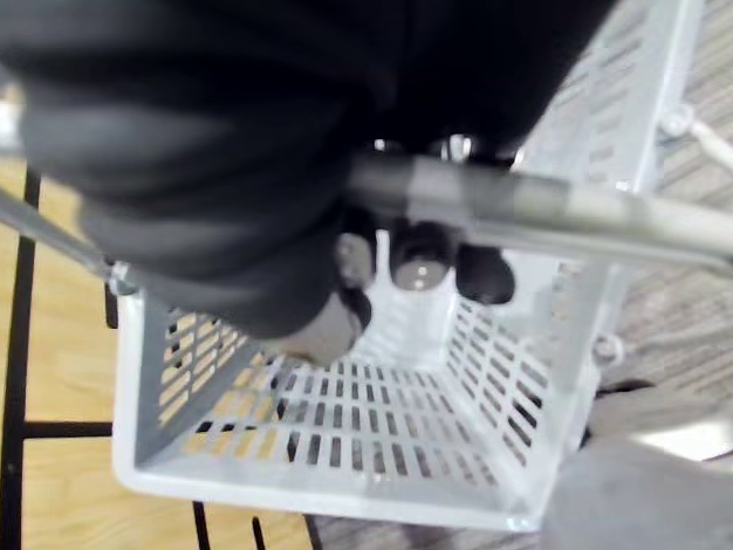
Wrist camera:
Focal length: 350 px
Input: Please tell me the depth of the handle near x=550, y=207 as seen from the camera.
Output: ~7.6 centimetres.
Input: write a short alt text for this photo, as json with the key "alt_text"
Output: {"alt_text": "blurry close-up looking down into a light grey slotted basket, with a large black shape covering the top"}
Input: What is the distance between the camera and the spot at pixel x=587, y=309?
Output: ~18.5 centimetres.
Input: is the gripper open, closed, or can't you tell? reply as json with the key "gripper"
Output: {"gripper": "can't tell"}
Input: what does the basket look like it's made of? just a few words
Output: light grey plastic
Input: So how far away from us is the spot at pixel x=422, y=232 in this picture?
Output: ~8.4 centimetres.
